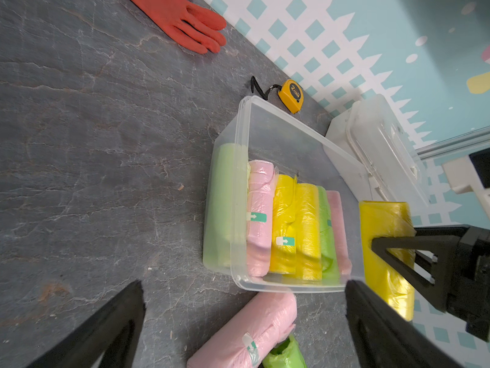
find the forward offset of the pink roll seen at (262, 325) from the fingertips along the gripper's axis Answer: 7.1 cm
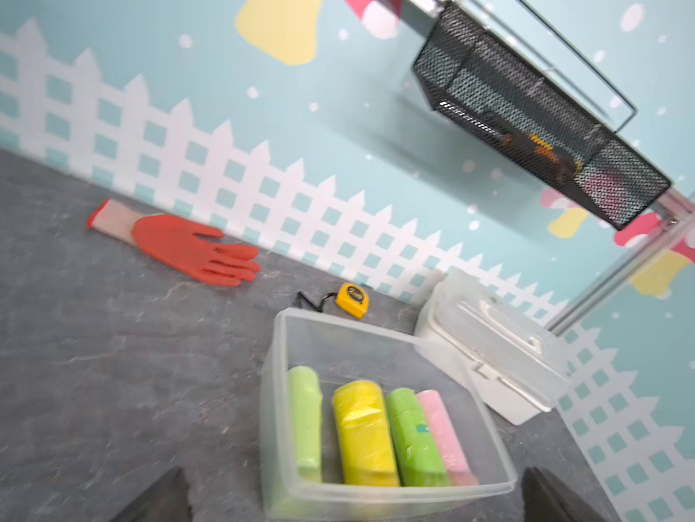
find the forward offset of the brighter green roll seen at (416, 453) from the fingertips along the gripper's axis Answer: 23.3 cm
